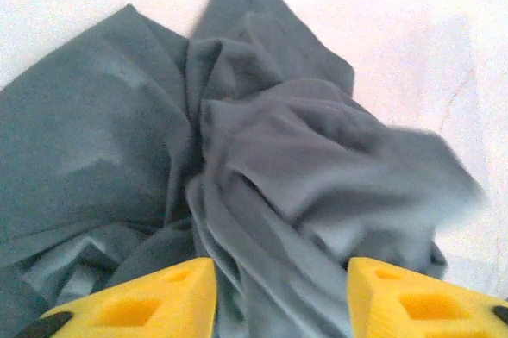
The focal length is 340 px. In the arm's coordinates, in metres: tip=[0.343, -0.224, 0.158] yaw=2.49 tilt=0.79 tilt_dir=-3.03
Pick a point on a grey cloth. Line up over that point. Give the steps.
Grey cloth: at (158, 148)
Going straight down, the gripper lands at: (164, 226)
Error right in the image ≈ 0.001 m
Error up in the image ≈ 0.043 m
Image right, in the arm's axes = (cos(yaw), sin(yaw)) = (cos(2.49), sin(2.49)) = (-0.795, 0.606)
Image up, in the arm's axes = (-sin(yaw), cos(yaw)) = (-0.606, -0.795)
Move = error right × image right + error up × image up = 0.001 × (-0.795, 0.606) + 0.043 × (-0.606, -0.795) = (-0.027, -0.034) m
New position = tip + move = (0.343, -0.224) + (-0.027, -0.034) = (0.316, -0.258) m
Length of the move = √((-0.027)² + (-0.034)²) = 0.043 m
Lined up to begin with (within 0.02 m)? 0.043 ≥ 0.02, so no
